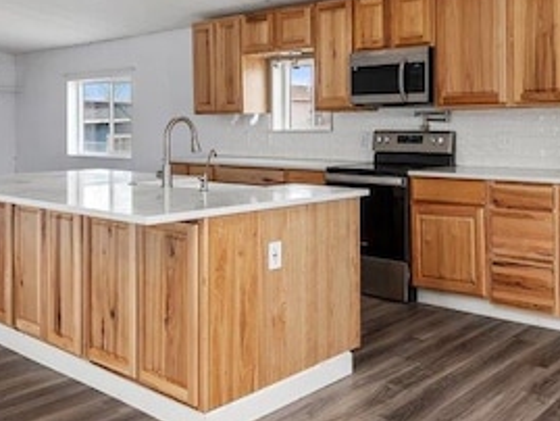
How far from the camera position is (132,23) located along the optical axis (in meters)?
6.82

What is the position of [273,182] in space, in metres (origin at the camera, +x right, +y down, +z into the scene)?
(-0.02, -0.24, 5.21)

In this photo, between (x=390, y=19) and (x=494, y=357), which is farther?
(x=390, y=19)

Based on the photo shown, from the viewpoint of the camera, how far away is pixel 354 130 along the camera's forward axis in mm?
5248

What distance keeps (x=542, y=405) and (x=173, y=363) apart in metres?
1.54

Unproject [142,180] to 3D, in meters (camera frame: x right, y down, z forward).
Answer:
(-0.74, -0.19, 3.82)

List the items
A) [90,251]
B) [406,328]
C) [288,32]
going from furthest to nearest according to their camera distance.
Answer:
[288,32]
[406,328]
[90,251]

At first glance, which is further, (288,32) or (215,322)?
(288,32)

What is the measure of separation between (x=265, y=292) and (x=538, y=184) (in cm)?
174

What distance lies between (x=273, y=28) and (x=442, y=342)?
120 inches

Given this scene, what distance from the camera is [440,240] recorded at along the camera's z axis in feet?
13.2

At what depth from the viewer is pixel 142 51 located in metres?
7.45

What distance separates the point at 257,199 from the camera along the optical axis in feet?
9.11

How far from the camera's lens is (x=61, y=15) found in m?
6.93

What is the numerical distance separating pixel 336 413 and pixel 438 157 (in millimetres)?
2343

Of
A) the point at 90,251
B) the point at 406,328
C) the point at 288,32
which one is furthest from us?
the point at 288,32

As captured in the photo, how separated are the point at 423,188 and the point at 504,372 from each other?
4.73 ft

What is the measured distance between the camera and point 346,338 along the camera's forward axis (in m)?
3.08

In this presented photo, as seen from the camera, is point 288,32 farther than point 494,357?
Yes

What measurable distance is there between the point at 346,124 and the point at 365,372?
2.65m

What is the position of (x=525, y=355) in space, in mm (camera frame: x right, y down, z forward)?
(1290, 767, 3207)

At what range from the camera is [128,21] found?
674 centimetres

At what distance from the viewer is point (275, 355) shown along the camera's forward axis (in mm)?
2822
